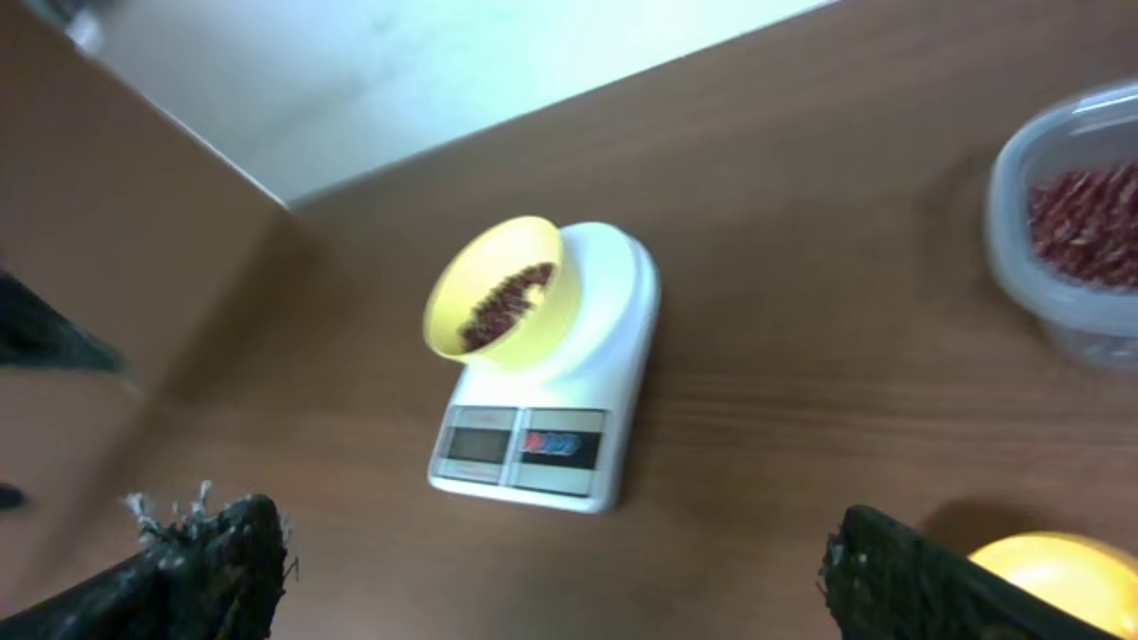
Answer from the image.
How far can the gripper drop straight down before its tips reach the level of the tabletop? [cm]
The tool tip's height over the tabletop is 22.3cm.
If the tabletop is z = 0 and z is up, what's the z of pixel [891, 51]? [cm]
Relative to the tabletop, the height of pixel [891, 51] is 0.0cm.
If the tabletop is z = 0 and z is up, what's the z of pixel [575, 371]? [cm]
Relative to the tabletop, the height of pixel [575, 371] is 2.5cm.
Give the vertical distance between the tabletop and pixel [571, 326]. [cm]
Measured up from the tabletop, pixel [571, 326] is at 4.2cm.
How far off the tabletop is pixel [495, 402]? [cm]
Pixel [495, 402] is 2.2cm above the tabletop.
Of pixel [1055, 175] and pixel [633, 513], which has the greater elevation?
Of pixel [1055, 175] and pixel [633, 513], pixel [1055, 175] is higher.
